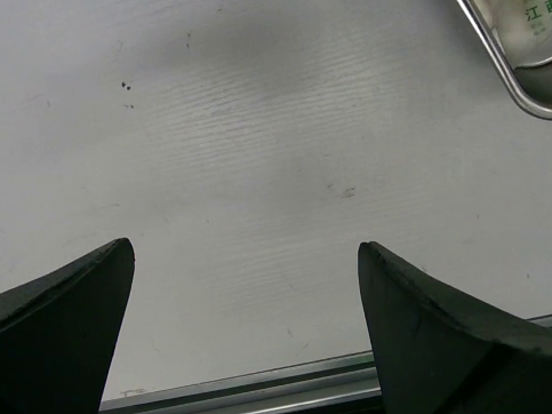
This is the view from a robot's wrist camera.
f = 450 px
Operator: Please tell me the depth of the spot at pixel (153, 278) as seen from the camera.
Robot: 29.0 cm
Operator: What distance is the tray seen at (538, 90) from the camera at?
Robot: 21.6 cm
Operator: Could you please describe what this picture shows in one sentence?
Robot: Two dark gripper fingers reach over a scuffed, pale wood-grain surface with a metal strip along its lower edge, and a shiny metal-rimmed container holding something with green printed characters is partly visible in the top right corner.
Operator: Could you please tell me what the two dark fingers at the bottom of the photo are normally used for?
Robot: Gripping and picking up objects.
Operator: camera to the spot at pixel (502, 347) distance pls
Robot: 6.5 cm
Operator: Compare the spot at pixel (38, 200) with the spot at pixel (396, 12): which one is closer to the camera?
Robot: the spot at pixel (396, 12)
